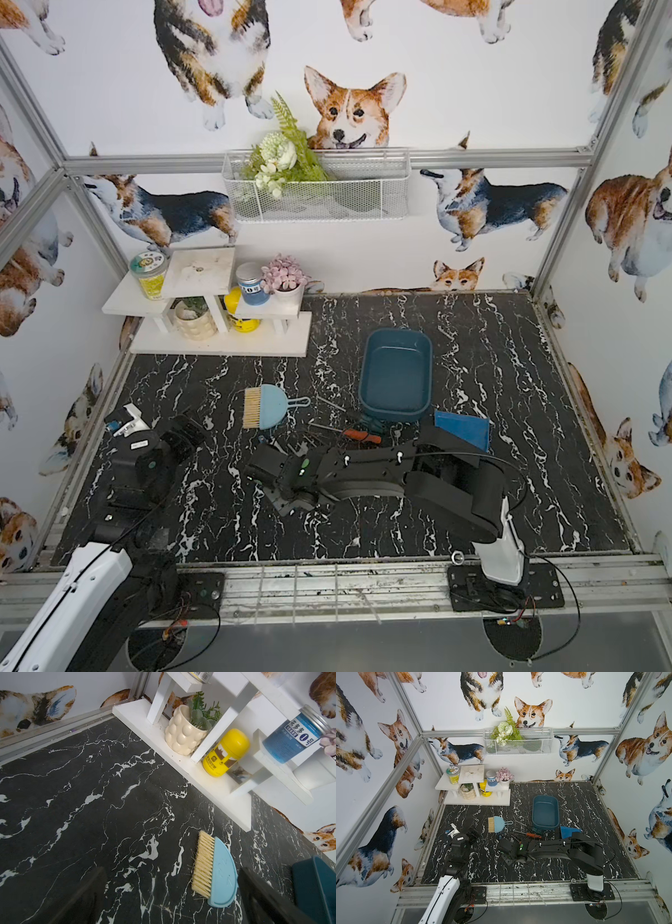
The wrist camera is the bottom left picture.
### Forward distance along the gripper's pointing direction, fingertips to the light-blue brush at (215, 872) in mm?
115 millimeters

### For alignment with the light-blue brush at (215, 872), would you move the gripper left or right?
Right

